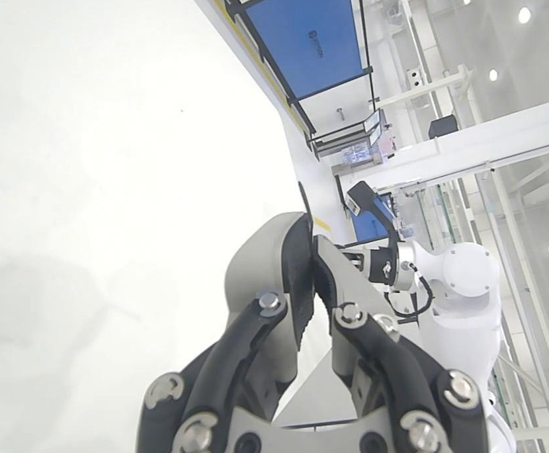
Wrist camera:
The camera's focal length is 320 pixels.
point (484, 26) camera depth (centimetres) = 389.8
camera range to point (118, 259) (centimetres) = 22.4
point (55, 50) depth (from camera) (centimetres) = 22.4
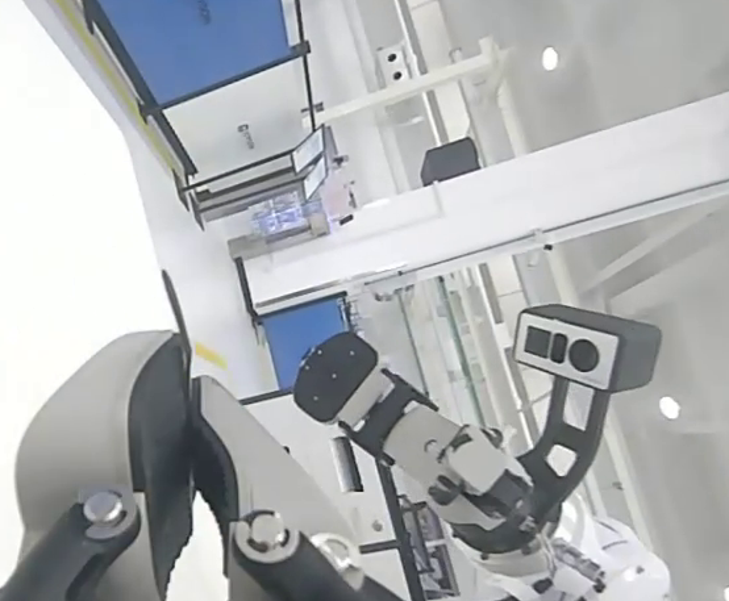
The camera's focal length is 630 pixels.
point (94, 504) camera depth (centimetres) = 7.9
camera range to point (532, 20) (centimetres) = 509.4
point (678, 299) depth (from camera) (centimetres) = 464.8
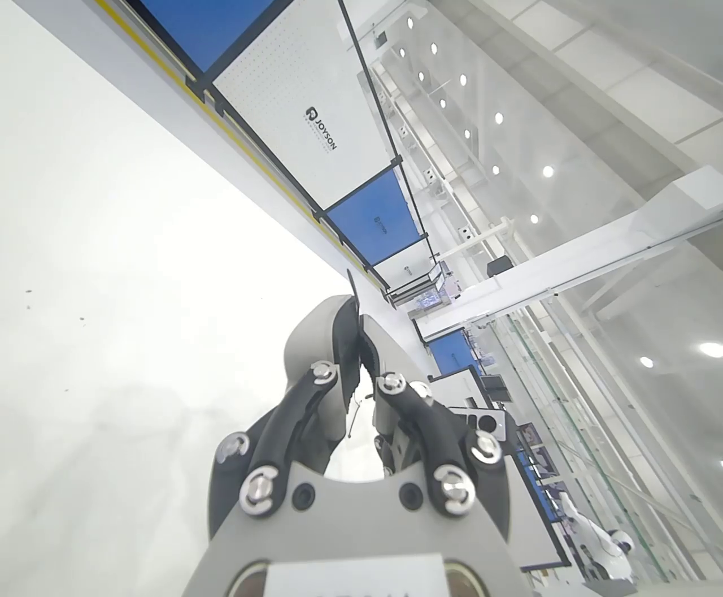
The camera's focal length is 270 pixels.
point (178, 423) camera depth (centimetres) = 20.4
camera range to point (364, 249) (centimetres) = 315.0
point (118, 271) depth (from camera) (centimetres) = 21.3
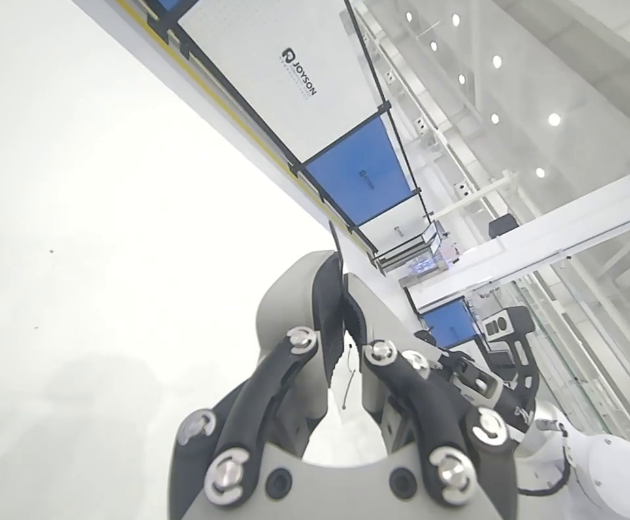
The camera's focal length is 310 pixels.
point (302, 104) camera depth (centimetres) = 225.1
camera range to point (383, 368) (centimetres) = 8.3
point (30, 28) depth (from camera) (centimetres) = 26.3
